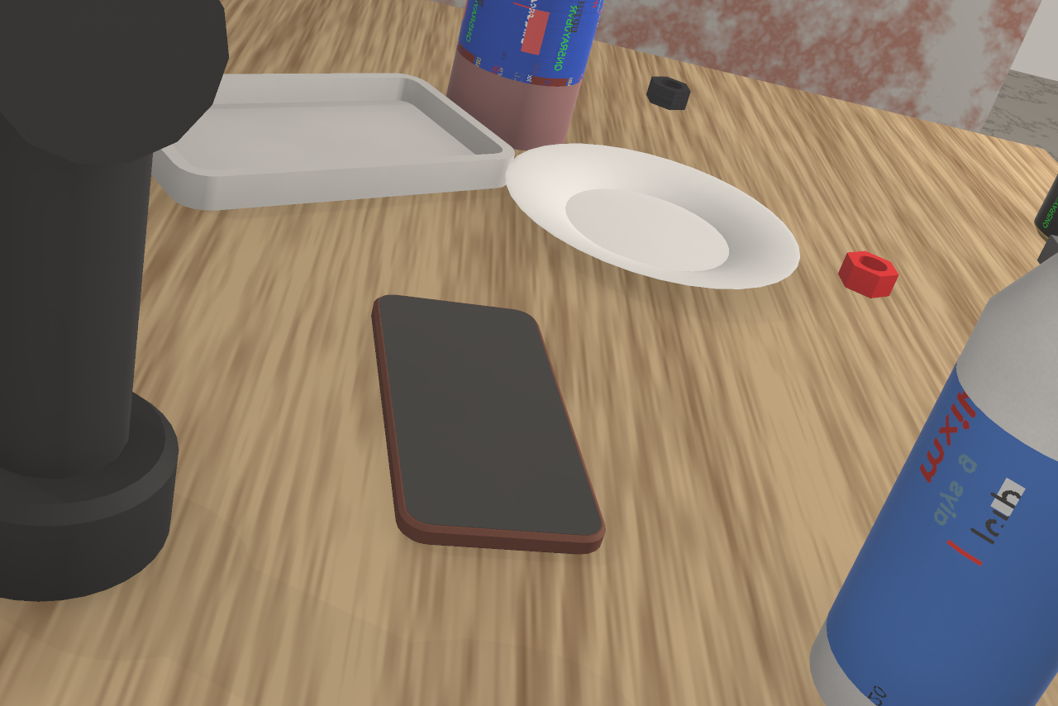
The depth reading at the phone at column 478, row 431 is 431 mm.
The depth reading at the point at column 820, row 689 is 371 mm.
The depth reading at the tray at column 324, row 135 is 633 mm.
